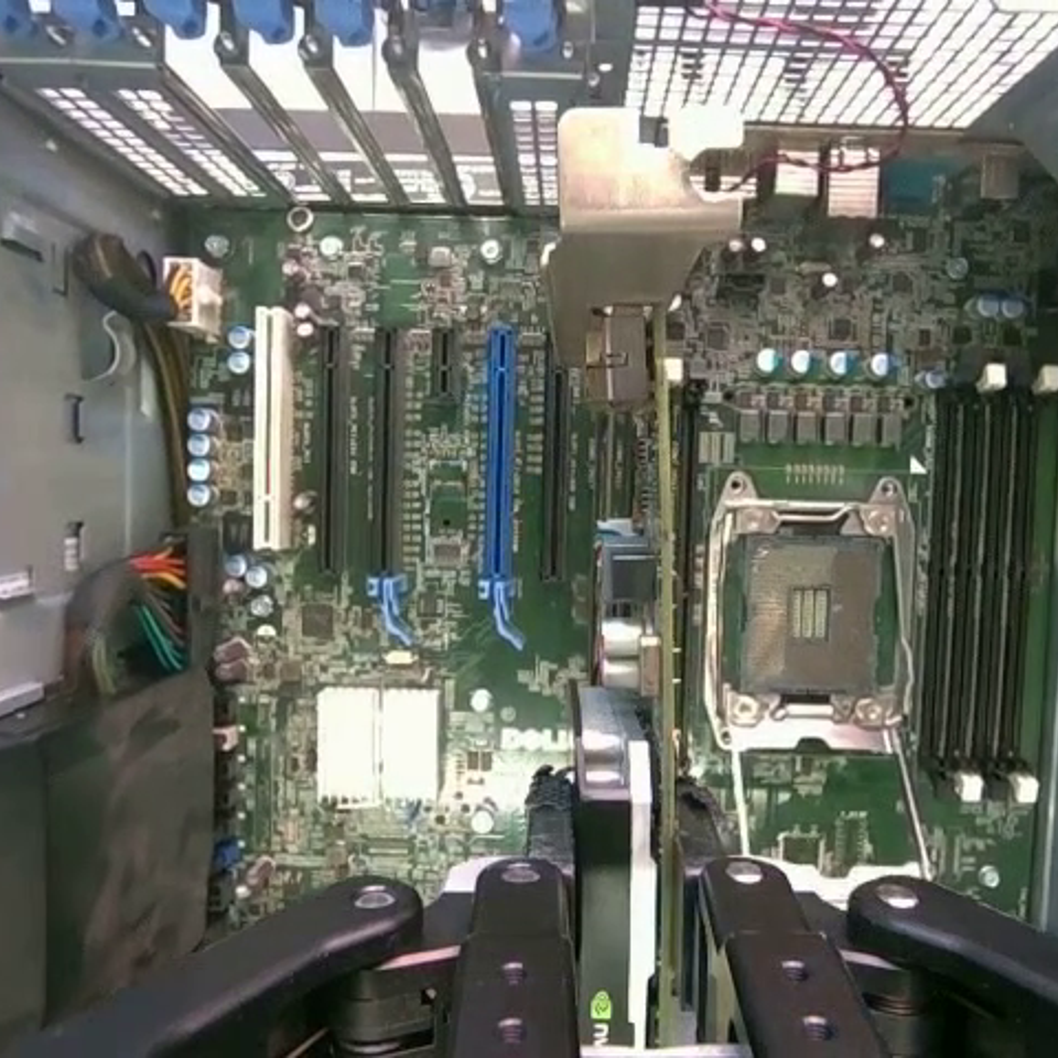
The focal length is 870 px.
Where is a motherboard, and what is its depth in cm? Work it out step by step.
Pixel: (415, 486)
Opposite edges: (228, 558), (1050, 551)
Size in pixels = √((1050 − 228)² + (558 − 551)²) = 822 px
True size ≈ 30.2 cm
Distance from the camera = focal length × true size / size in pixels = 870 × 30.2 / 822 = 32.0 cm
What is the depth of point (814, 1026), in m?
0.075
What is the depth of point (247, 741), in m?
0.323
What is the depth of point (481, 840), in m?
0.325
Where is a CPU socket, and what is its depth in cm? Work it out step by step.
Pixel: (807, 589)
Opposite edges: (806, 738), (810, 500)
Size in pixels = √((810 − 806)² + (738 − 500)²) = 238 px
True size ≈ 8.6 cm
Distance from the camera = focal length × true size / size in pixels = 870 × 8.6 / 238 = 31.4 cm
